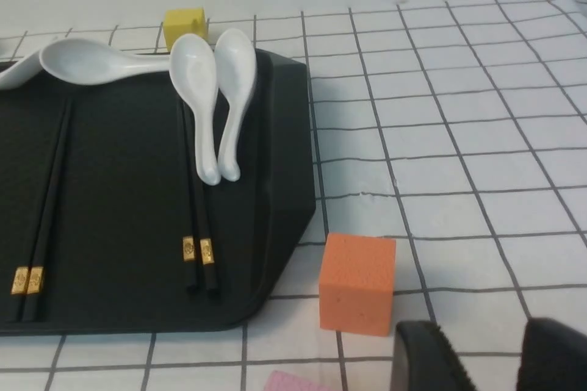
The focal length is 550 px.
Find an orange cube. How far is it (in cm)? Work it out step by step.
Pixel: (357, 283)
Opposite edges: (352, 333), (361, 235)
Apparent span = √((361 − 352)² + (333 − 235)²) = 98 px
Actual span ≈ 4.9 cm
Distance from the camera = focal length × actual span ÷ apparent span = 550 × 4.9 ÷ 98 = 27.5 cm
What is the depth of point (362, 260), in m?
0.270
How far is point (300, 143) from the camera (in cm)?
36.6
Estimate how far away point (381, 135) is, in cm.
40.8
